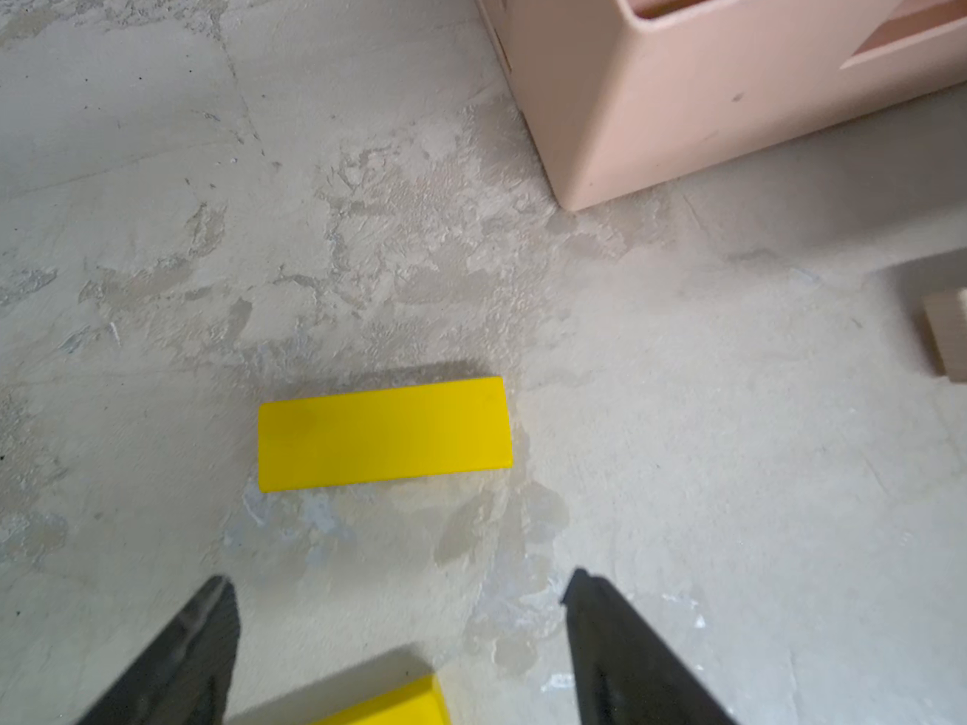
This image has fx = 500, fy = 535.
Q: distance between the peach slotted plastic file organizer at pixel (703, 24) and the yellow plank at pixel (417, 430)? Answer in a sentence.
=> That's roughly 13.4 cm.
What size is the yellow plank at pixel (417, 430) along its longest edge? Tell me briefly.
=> About 9.0 cm.
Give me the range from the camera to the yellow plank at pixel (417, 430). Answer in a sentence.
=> It's roughly 17.4 cm from the lens.
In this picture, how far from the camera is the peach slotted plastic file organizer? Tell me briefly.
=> Around 11.5 cm.
